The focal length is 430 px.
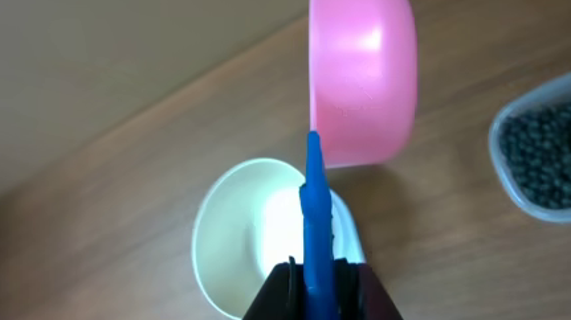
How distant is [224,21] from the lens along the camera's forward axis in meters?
0.63

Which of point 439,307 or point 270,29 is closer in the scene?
point 439,307

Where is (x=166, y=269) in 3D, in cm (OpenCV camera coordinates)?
(-17.2, 15.9, 66.1)

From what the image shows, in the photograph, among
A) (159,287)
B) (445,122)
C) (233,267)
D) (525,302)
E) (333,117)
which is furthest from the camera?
(159,287)

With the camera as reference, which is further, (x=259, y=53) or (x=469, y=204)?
(x=259, y=53)

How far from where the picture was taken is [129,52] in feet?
2.14

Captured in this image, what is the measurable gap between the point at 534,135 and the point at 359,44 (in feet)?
1.01

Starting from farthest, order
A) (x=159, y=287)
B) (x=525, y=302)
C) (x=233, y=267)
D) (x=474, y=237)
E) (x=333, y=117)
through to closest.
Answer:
1. (x=159, y=287)
2. (x=233, y=267)
3. (x=474, y=237)
4. (x=525, y=302)
5. (x=333, y=117)

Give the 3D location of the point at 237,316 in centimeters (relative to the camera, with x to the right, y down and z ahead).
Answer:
(-4.6, 15.7, 45.0)

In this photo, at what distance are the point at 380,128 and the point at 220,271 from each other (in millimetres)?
411

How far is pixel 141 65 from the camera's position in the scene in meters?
0.69

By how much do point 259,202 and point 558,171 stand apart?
325mm

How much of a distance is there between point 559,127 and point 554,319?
176mm

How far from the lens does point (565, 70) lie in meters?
0.42

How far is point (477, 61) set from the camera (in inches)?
18.73

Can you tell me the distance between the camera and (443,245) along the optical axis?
1.480 feet

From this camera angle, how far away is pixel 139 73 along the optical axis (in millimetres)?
702

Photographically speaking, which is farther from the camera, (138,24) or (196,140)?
(196,140)

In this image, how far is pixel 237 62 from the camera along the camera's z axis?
2.271 feet

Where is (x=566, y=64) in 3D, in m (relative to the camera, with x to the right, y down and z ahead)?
(0.298, -0.101, 0.422)

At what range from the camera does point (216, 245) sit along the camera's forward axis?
20.40 inches

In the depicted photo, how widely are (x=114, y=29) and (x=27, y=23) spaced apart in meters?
0.10

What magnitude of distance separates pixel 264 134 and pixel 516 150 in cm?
35.0
